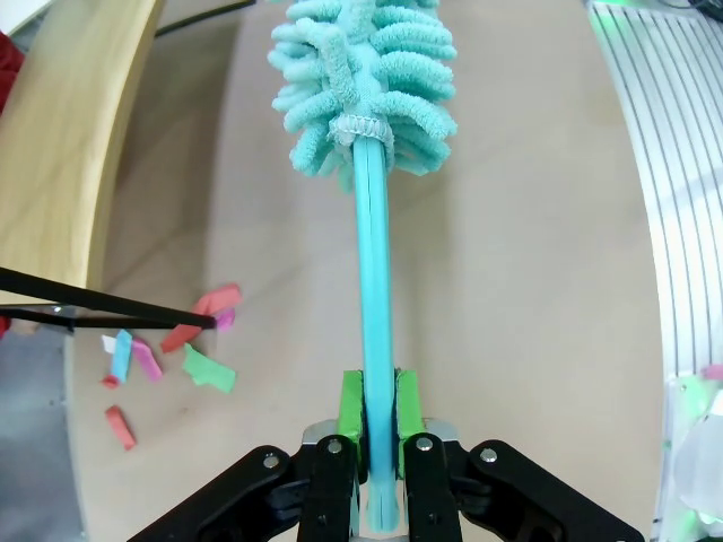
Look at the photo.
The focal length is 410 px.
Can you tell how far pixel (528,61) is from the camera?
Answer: 13.8 in.
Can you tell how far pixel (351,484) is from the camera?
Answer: 3.4 in.
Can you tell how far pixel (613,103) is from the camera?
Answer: 13.0 in.
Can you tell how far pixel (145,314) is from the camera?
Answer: 9.9 in.
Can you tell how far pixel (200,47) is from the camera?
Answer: 16.7 in.
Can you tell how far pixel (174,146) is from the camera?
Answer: 15.8 in.
